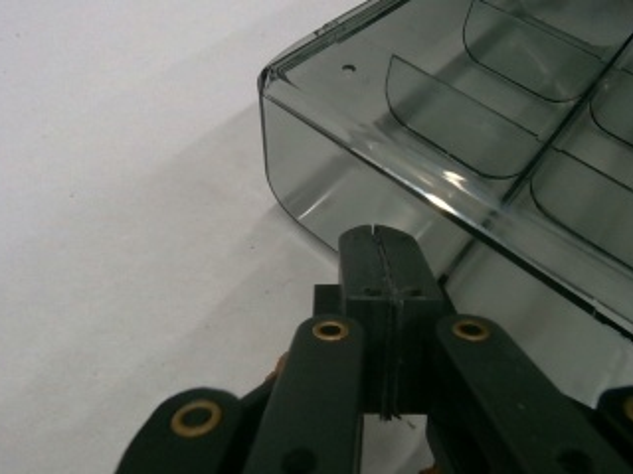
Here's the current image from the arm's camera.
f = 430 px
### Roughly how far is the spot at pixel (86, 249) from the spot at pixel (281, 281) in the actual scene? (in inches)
2.3

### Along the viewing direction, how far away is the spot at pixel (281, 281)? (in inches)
4.9

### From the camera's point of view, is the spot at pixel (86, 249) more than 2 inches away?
Yes.

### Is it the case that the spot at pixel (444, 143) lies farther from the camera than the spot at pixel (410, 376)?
Yes.

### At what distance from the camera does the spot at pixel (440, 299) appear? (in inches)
2.9

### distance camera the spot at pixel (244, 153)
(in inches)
6.0

